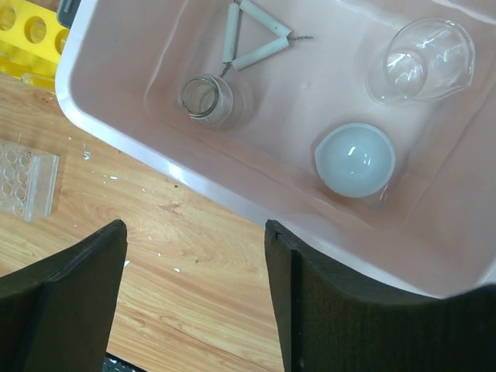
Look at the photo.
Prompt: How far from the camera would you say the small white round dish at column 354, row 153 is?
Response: That's 0.295 metres.

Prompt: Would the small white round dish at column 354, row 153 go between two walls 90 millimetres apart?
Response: yes

